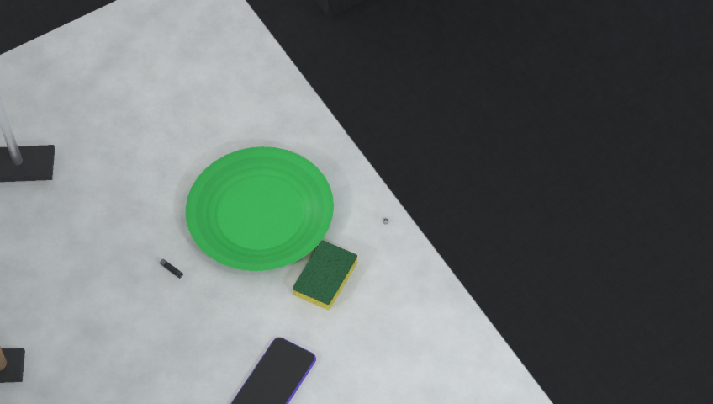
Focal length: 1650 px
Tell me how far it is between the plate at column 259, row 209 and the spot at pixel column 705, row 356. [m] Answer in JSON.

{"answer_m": 1.16}

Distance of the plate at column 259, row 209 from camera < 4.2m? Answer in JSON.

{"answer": true}

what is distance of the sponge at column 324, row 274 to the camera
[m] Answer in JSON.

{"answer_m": 2.67}

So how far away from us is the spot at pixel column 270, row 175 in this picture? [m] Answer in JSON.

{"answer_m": 2.81}

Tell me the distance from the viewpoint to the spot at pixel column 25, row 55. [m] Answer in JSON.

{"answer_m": 2.97}

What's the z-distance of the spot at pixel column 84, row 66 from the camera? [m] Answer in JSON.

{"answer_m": 2.95}

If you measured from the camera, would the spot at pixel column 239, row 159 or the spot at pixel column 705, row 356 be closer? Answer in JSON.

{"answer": "spot at pixel column 239, row 159"}

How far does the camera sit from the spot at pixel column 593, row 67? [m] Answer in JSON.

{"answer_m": 3.87}

